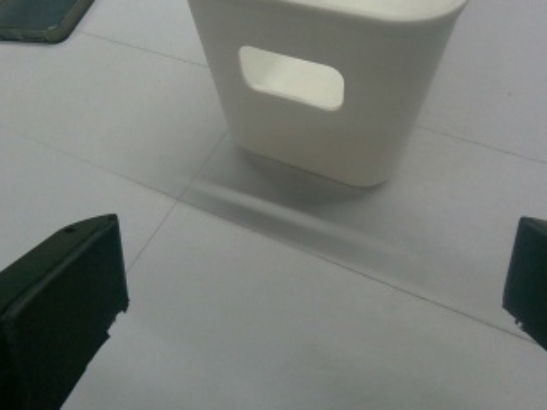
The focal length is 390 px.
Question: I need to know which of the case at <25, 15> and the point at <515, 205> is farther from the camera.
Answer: The case at <25, 15>.

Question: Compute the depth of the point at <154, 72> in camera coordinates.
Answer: Approx. 0.250 metres.

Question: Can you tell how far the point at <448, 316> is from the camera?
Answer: Approx. 0.156 metres.

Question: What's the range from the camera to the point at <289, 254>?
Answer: Approx. 0.176 metres.

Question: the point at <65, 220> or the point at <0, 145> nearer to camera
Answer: The point at <65, 220>.

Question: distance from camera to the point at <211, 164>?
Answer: Approx. 0.206 metres.

